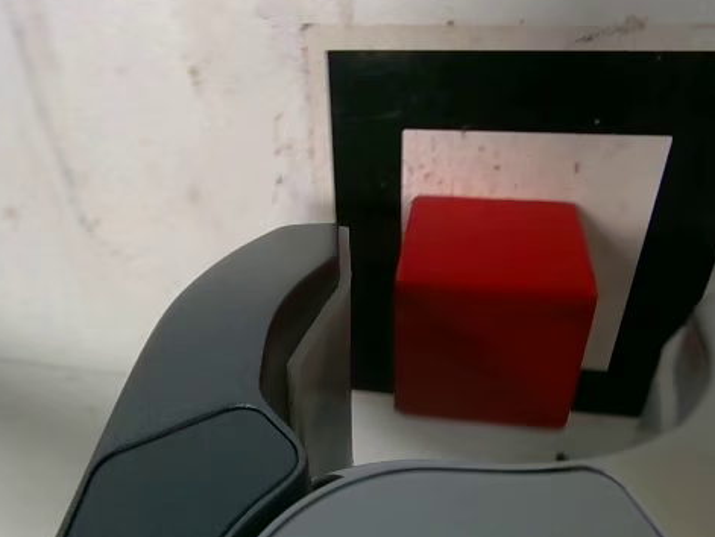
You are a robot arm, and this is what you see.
<question>Could you estimate how far point x=705, y=226 is from the camera?</question>
<answer>approximately 5.9 inches</answer>
<question>Could you estimate how far the red cube at pixel x=495, y=310 is from the camera?</question>
<answer>approximately 4.8 inches</answer>
<question>Could you estimate how far point x=192, y=84 is from the camera?</question>
<answer>approximately 5.9 inches</answer>
<question>Could you estimate how far point x=18, y=69 is from the camera?</question>
<answer>approximately 6.0 inches</answer>
<question>Could you estimate how far point x=460, y=40 is from the camera?</question>
<answer>approximately 5.3 inches</answer>
<question>Could you estimate how far point x=576, y=313 is from the camera?</question>
<answer>approximately 4.7 inches</answer>
<question>In terms of distance from the camera, does point x=58, y=316 exceed point x=617, y=170? Return a boolean.</question>
<answer>true</answer>
